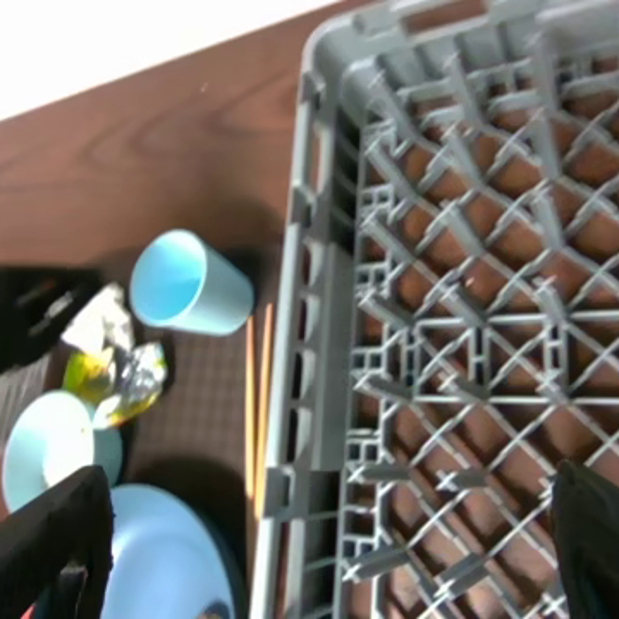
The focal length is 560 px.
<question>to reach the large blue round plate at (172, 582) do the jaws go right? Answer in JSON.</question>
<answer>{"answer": false}</answer>
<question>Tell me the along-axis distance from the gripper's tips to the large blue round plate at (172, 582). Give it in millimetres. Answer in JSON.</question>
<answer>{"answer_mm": 248}</answer>
